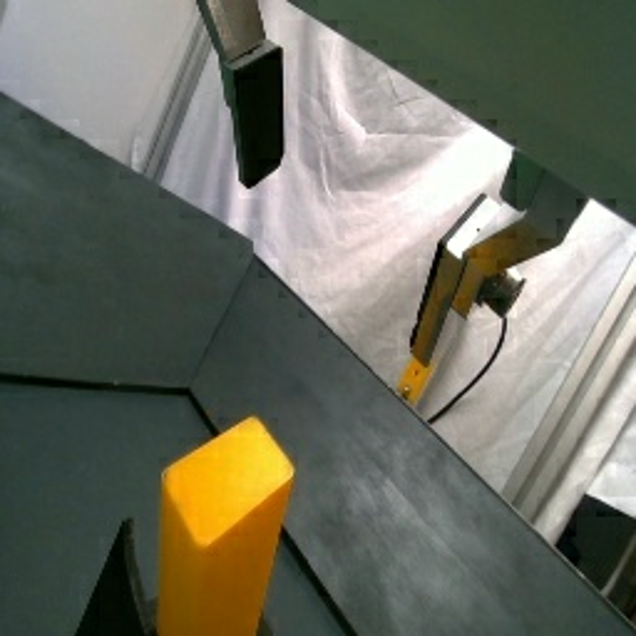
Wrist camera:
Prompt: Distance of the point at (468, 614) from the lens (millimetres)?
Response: ~381 millimetres

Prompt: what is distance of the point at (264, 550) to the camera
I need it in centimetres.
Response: ~18.4 centimetres

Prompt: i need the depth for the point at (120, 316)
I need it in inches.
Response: ~17.8 inches

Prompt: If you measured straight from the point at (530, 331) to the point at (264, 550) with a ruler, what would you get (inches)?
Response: ~19.3 inches

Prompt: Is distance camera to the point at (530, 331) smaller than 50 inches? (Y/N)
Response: Y

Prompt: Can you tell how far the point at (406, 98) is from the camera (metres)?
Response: ~0.710 metres

